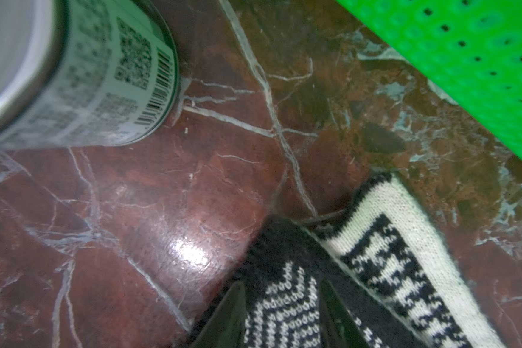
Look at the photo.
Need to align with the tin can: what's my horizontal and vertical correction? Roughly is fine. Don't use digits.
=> fifty-five millimetres to the left / eighty-five millimetres up
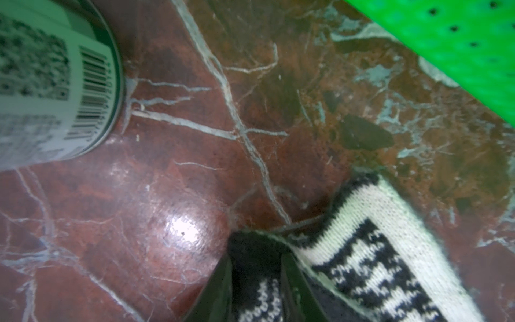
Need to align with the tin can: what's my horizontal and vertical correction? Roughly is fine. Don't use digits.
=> fifty-nine millimetres to the left / eighty-five millimetres up
